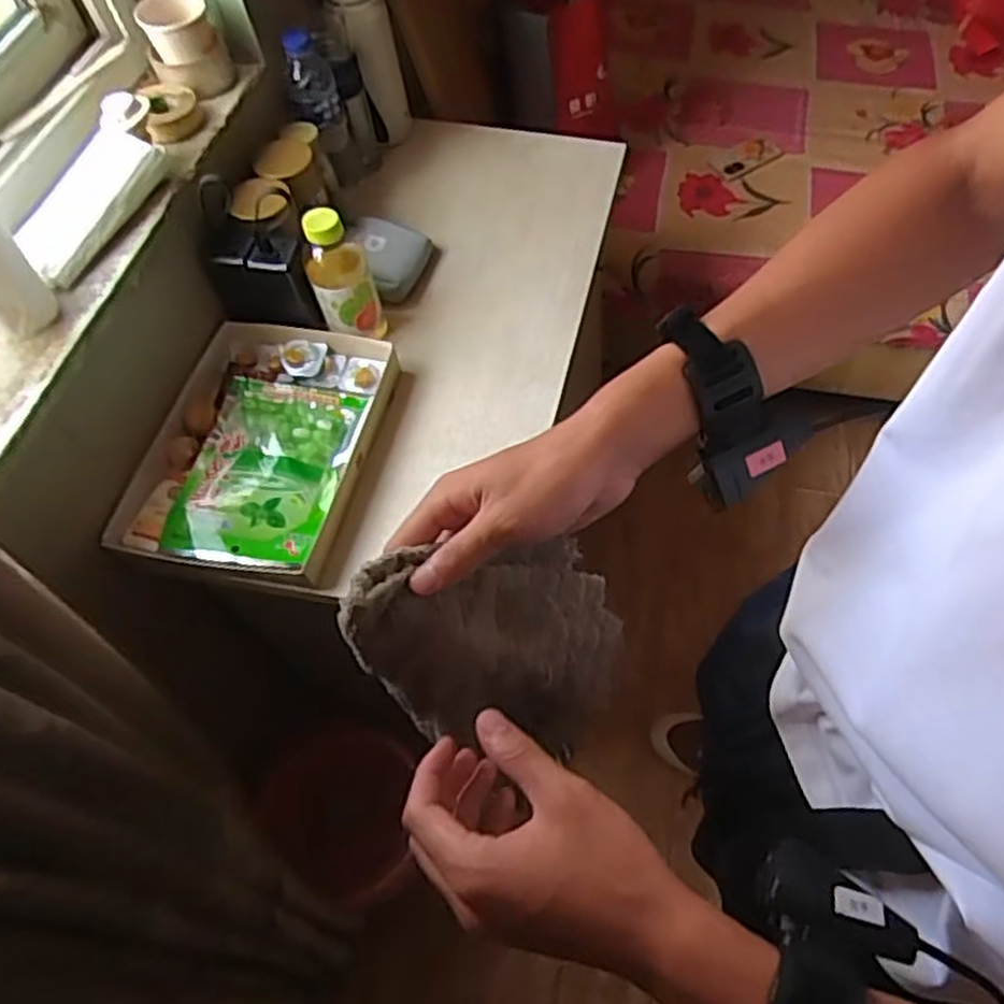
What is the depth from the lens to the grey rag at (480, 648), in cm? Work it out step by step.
Opposite edges: (338, 627), (623, 627)
Real span across the line of sight: about 15.6 cm
Span in the image = 623 - 338 = 285 px
Focal length: about 790 px
Depth = focal length * real span / span in the image = 790 * 15.6 / 285 = 43.2 cm
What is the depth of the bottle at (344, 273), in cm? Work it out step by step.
Opposite edges: (321, 206), (365, 337)
Real span across the line of sight: about 16.1 cm
Span in the image = sqrt((365 - 321)^2 + (337 - 206)^2) = 138 px
Depth = focal length * real span / span in the image = 790 * 16.1 / 138 = 92.2 cm
